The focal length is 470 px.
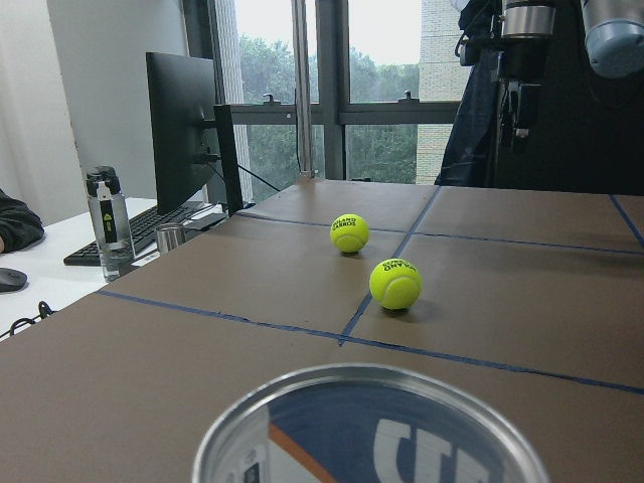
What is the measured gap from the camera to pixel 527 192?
45.74 inches

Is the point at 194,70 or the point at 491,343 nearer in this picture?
the point at 491,343

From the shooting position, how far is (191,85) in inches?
42.91

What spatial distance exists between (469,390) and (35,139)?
2.390m

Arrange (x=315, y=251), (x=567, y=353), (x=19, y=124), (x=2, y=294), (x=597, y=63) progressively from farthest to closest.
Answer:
(x=19, y=124) → (x=2, y=294) → (x=315, y=251) → (x=597, y=63) → (x=567, y=353)

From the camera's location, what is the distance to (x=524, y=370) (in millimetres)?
492

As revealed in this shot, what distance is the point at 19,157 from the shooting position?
2.269 metres

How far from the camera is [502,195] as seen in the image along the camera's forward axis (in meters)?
1.140

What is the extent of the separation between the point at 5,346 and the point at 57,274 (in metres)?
0.512

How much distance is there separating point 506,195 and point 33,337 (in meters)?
1.009

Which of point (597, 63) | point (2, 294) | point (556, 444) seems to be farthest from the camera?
point (2, 294)

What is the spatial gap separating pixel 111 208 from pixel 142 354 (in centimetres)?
48.4

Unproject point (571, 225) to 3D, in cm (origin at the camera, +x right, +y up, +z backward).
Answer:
(48.6, 3.6, -91.4)

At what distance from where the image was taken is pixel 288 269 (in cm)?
76.8

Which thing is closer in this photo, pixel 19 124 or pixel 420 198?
pixel 420 198

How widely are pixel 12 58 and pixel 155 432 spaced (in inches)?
91.27

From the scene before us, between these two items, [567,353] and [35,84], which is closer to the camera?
[567,353]

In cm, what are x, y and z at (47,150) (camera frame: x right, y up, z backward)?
(-130.3, 44.5, -221.5)

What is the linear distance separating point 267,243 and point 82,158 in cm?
172.9

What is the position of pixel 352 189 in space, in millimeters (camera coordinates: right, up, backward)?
(81, 147, -1263)

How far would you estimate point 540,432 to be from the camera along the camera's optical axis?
16.02 inches

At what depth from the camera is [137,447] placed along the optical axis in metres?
0.408

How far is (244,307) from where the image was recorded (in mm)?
648
